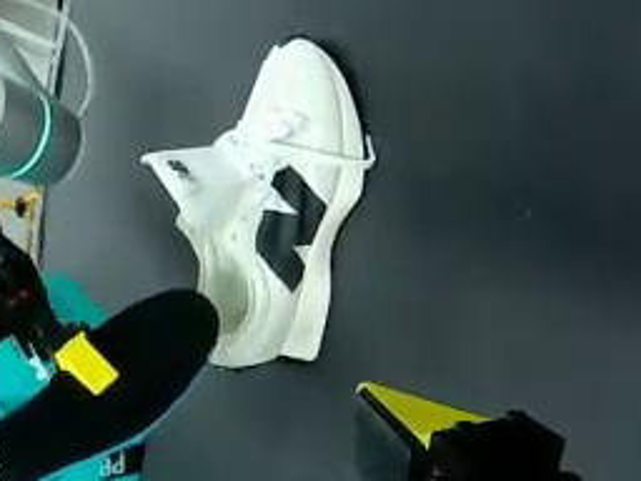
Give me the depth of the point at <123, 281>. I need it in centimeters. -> roughly 76 centimeters
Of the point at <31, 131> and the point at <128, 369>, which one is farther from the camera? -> the point at <31, 131>
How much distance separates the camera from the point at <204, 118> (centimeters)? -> roughly 61 centimeters
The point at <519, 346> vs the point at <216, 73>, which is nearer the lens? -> the point at <519, 346>
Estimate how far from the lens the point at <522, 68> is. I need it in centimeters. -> roughly 34 centimeters
